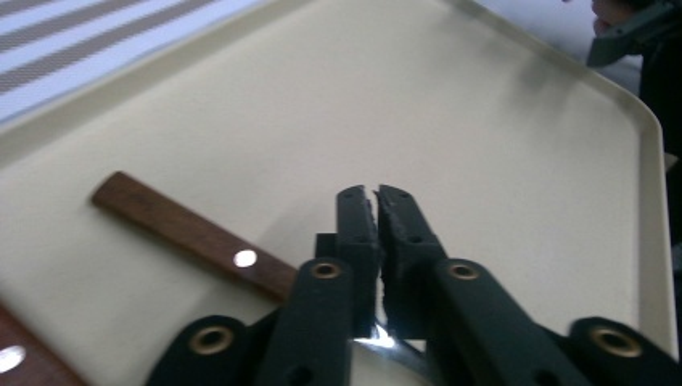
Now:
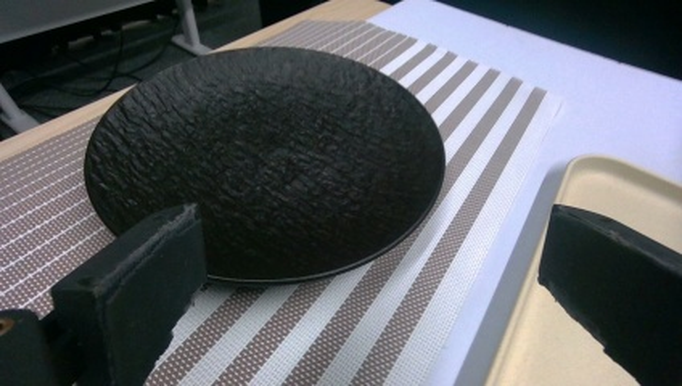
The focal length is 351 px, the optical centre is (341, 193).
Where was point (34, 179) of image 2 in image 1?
out of view
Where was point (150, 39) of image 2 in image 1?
out of view
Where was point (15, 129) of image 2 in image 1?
out of view
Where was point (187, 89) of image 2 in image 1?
out of view
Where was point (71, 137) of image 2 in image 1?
out of view
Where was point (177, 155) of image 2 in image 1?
out of view
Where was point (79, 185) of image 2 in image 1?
out of view
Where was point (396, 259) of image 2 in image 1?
out of view
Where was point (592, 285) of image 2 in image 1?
on the gripper
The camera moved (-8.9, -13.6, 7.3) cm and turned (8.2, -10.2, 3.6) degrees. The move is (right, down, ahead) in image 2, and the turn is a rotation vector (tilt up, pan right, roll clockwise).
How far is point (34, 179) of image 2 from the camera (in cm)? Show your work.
Match in image 1: out of view, so can't triangulate
Depth by eye ≈ 20.4 cm
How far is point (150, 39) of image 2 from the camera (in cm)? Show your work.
Match in image 1: out of view, so can't triangulate
Depth by eye ≈ 144.0 cm
